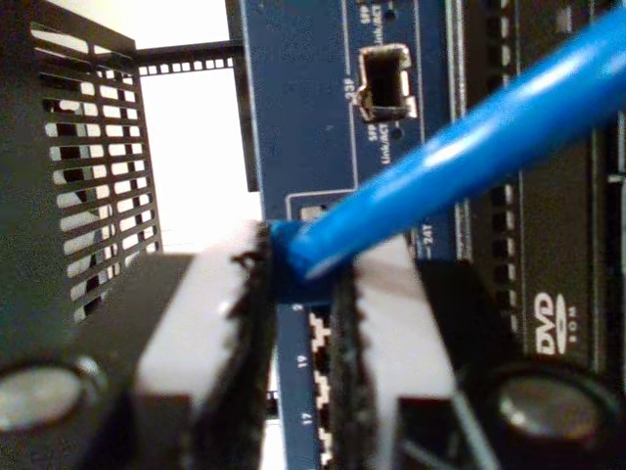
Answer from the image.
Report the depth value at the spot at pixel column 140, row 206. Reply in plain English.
The spot at pixel column 140, row 206 sits 49.2 centimeters from the camera.

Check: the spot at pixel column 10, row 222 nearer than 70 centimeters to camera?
yes

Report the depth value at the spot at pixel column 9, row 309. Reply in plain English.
The depth of the spot at pixel column 9, row 309 is 30.0 centimeters.

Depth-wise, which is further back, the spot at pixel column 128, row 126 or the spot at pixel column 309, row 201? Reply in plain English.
Of the spot at pixel column 128, row 126 and the spot at pixel column 309, row 201, the more distant from the viewpoint is the spot at pixel column 128, row 126.

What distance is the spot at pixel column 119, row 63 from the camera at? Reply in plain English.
The distance between the lens and the spot at pixel column 119, row 63 is 47.8 centimeters.

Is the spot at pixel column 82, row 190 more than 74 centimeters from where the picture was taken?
no

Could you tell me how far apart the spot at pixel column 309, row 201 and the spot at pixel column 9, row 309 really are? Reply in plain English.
From the spot at pixel column 309, row 201 to the spot at pixel column 9, row 309 it is 22.9 centimeters.

